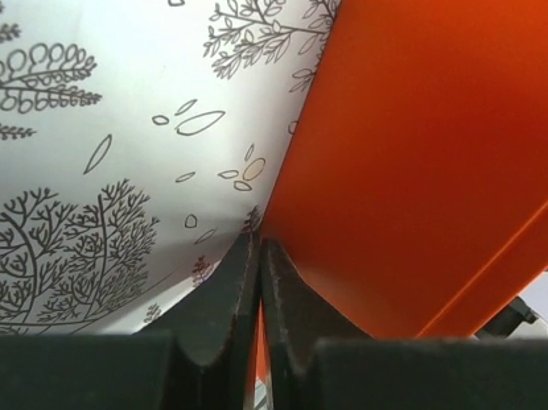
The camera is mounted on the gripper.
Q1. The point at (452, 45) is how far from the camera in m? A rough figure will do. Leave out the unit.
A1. 0.09

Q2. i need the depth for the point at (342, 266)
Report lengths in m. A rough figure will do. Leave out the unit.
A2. 0.13

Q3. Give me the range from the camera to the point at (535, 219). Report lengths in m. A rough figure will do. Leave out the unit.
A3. 0.09

